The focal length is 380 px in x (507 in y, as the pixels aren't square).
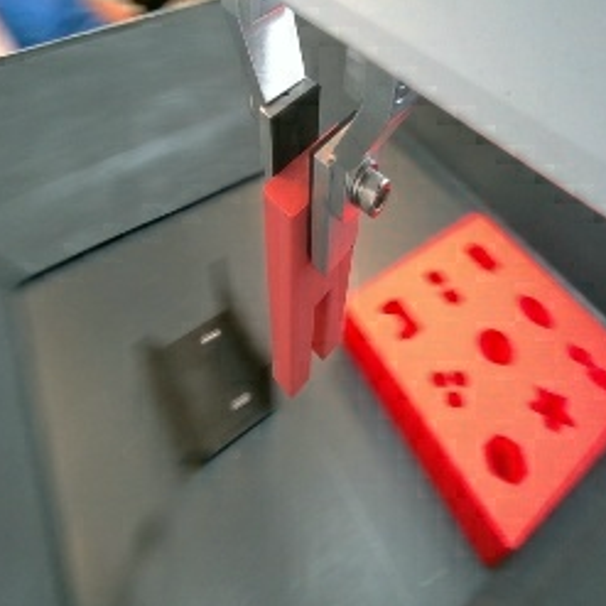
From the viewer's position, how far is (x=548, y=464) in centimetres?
34.9

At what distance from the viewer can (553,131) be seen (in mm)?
63

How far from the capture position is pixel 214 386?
42.3 cm

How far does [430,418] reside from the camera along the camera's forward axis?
1.202 ft

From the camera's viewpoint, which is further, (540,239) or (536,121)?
(540,239)

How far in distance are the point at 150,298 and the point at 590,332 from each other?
51.5 cm

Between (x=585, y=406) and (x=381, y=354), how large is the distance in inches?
7.85

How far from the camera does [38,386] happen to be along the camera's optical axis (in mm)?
421

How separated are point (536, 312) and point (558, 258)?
0.424ft

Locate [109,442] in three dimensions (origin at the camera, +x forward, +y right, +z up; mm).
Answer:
(393, -203, -110)

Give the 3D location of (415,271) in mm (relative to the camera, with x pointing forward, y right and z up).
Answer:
(458, 134, 28)

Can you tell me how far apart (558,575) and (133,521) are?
37.3cm

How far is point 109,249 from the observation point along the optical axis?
1.731 feet

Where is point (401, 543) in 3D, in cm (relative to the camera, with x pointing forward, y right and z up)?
(35.9, 9.2, -16.9)

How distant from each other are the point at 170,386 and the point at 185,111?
12.83 inches

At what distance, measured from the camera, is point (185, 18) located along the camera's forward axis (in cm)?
56.3

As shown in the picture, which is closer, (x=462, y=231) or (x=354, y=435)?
(x=354, y=435)

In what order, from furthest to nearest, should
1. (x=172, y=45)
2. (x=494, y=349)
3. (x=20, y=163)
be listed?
(x=172, y=45), (x=20, y=163), (x=494, y=349)

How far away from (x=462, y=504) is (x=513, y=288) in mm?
206

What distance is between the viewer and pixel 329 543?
14.03 inches

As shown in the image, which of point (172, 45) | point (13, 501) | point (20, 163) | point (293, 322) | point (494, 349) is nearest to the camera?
point (293, 322)

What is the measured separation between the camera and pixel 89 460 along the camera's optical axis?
0.384 metres

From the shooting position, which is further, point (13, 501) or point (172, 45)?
point (172, 45)
